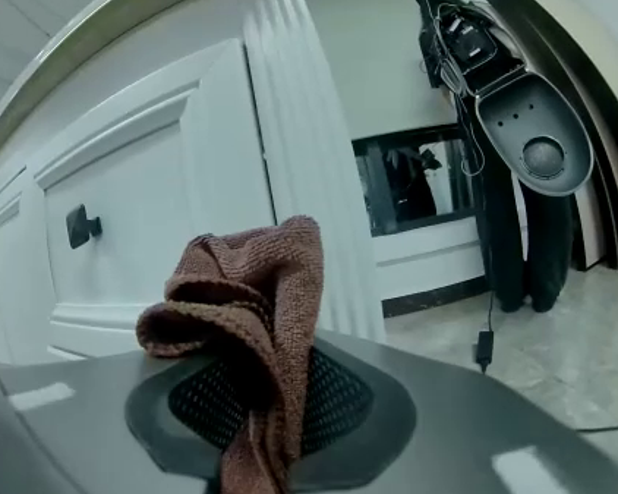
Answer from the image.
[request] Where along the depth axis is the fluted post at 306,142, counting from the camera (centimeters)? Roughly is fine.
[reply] Relative to the camera, the fluted post at 306,142 sits at a depth of 12 centimeters.
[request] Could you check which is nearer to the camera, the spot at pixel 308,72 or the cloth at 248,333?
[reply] Of the two, the spot at pixel 308,72 and the cloth at 248,333, the one nearest the camera is the cloth at 248,333.
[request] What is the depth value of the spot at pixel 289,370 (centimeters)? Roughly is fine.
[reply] In this image, the depth of the spot at pixel 289,370 is roughly 8 centimeters.
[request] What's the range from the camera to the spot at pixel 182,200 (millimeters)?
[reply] In camera coordinates, the spot at pixel 182,200 has a depth of 125 millimeters.
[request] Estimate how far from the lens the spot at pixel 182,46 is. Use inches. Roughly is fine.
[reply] The spot at pixel 182,46 has a depth from the camera of 4 inches.
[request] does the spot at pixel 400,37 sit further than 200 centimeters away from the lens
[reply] no
